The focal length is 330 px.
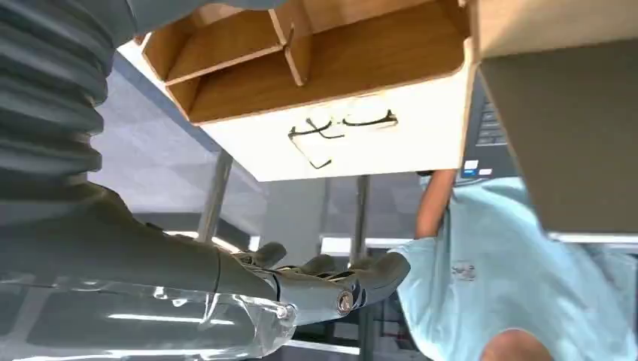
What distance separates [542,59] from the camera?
11.74 inches

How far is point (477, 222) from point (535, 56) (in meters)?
0.54

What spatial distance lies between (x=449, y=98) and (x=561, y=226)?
0.927 ft

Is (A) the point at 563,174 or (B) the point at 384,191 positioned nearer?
(A) the point at 563,174

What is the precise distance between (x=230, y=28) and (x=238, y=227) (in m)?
3.56

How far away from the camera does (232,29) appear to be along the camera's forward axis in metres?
0.23

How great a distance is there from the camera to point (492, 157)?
472 mm

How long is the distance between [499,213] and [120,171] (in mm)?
2839

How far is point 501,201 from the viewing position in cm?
77.8

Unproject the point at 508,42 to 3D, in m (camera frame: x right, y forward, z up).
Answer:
(0.182, 0.310, 0.135)

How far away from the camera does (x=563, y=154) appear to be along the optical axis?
18.0 cm

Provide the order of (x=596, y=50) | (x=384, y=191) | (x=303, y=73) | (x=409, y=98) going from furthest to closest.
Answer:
(x=384, y=191) → (x=409, y=98) → (x=596, y=50) → (x=303, y=73)

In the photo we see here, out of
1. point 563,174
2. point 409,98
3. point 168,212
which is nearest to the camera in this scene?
point 563,174

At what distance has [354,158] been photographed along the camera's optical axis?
0.55 meters

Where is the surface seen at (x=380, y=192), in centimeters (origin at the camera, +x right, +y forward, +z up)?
(47.4, 253.6, -7.2)

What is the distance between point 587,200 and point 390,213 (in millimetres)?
2802

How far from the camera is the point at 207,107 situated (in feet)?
0.82

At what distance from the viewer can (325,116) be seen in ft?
1.44

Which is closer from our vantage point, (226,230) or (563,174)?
(563,174)

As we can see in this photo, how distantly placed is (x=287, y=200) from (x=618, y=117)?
1059mm

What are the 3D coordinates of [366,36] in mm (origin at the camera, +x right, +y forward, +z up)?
(31, 211, 95)

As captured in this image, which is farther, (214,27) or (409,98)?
(409,98)

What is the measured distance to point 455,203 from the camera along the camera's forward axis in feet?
2.72
